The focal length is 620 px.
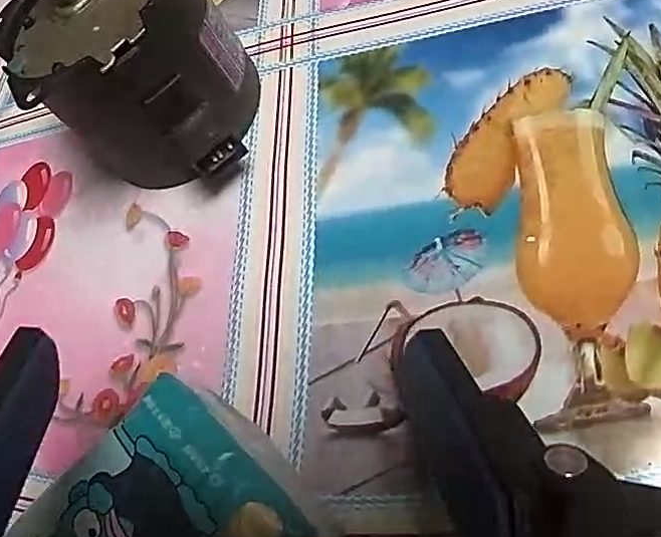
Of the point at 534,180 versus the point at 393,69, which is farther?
the point at 393,69

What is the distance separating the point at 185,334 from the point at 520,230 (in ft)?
0.292

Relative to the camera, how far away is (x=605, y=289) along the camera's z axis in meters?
0.129

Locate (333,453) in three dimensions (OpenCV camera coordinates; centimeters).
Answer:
(0.1, 4.2, 13.5)

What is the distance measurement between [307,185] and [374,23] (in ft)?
0.196

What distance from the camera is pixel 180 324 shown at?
0.162m

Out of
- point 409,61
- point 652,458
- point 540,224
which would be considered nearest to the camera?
point 652,458

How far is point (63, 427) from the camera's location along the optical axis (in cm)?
16.0

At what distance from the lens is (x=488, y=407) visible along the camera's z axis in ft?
0.316

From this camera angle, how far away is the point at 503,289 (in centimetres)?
13.8

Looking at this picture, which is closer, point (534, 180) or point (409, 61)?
point (534, 180)

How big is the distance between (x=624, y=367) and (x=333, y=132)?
0.100 meters

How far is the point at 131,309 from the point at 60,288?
0.030m

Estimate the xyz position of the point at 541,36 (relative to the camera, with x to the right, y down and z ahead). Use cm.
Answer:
(6.2, -6.3, 16.0)

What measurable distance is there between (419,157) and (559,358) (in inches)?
2.51

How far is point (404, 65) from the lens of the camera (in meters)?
0.172

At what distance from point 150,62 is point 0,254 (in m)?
0.103

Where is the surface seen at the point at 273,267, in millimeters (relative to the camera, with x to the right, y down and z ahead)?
(-15, 0, 160)

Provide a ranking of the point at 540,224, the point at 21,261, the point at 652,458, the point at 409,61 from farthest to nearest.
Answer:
the point at 21,261 → the point at 409,61 → the point at 540,224 → the point at 652,458

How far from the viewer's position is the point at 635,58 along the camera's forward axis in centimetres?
14.6

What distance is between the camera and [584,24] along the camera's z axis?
0.156 meters

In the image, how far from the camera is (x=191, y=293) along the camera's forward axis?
0.165 metres

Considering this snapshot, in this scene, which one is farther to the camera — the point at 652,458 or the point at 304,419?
the point at 304,419
